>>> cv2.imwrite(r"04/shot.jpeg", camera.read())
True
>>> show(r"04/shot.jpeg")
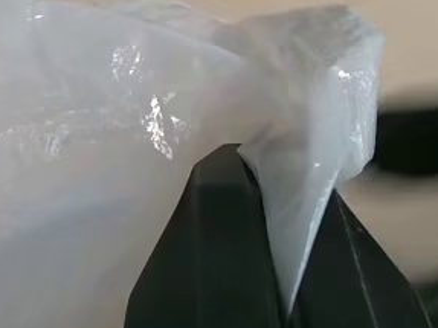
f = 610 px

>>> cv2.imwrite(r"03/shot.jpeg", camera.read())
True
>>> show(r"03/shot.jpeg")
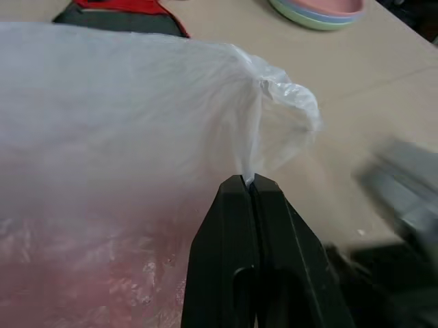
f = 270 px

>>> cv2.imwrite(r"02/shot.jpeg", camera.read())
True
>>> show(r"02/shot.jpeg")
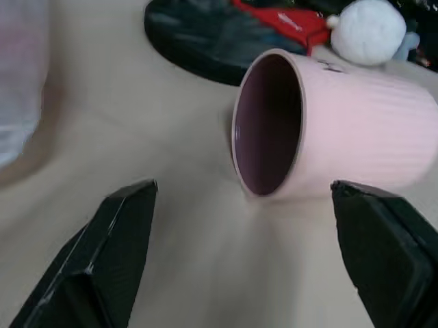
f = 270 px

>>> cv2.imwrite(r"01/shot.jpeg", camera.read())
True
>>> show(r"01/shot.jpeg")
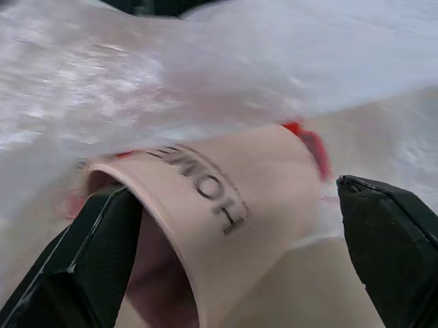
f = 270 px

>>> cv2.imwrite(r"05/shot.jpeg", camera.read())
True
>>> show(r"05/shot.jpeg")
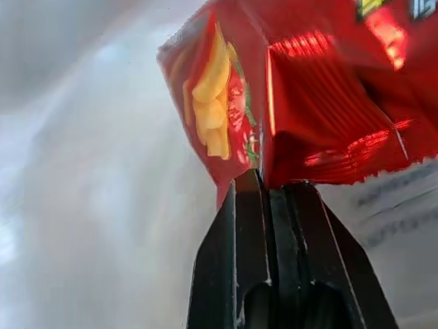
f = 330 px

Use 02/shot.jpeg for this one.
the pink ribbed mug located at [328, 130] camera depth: 0.121 m
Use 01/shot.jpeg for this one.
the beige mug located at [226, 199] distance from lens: 0.090 m
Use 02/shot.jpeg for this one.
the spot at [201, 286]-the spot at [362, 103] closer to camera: the spot at [201, 286]
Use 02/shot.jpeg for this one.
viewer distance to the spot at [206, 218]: 0.134 m
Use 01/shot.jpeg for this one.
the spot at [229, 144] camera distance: 0.113 m
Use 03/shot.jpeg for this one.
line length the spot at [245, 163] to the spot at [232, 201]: 0.035 m
